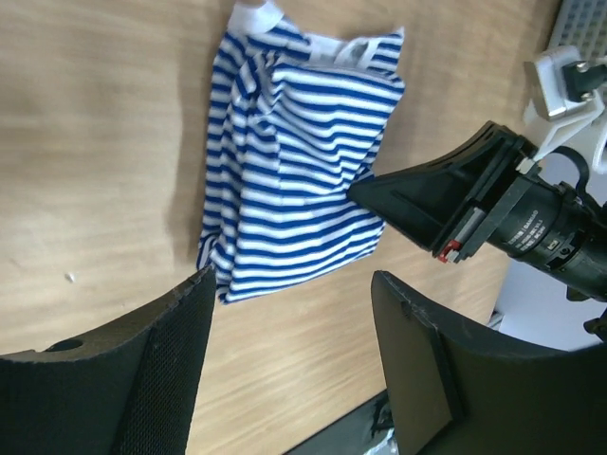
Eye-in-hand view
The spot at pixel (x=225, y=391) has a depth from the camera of 32.0 centimetres.
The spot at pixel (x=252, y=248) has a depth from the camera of 24.4 centimetres.
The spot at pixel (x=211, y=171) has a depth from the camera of 23.3 centimetres.
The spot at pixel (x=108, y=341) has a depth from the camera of 7.5 centimetres.
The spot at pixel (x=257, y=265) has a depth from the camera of 25.1 centimetres.
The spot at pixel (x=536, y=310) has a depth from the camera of 73.1 centimetres.
